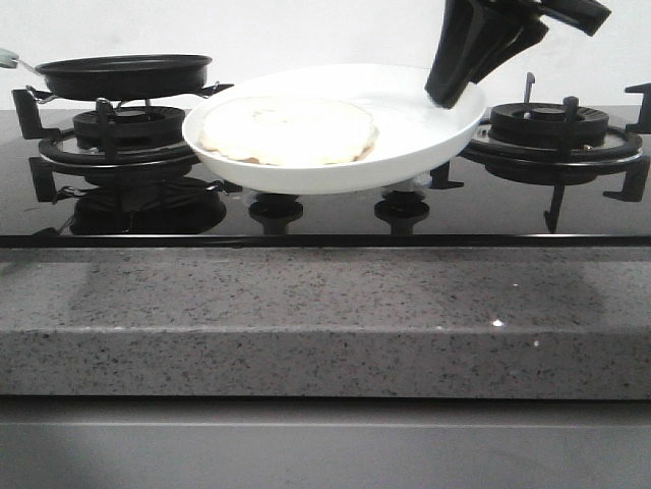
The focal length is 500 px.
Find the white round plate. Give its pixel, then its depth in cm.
(322, 127), 56.1 cm
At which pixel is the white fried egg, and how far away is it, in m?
(274, 130), 0.535 m
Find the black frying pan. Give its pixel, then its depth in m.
(120, 76), 0.435 m
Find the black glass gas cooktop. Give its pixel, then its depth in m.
(128, 171), 0.450 m
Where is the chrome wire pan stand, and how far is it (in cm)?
(39, 96), 49.9 cm
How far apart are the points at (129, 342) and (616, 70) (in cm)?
80.9
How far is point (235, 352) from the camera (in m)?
0.237
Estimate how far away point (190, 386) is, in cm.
24.6
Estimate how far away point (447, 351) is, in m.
0.236
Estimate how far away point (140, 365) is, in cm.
24.2
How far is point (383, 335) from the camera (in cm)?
23.3
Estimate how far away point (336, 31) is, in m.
0.745
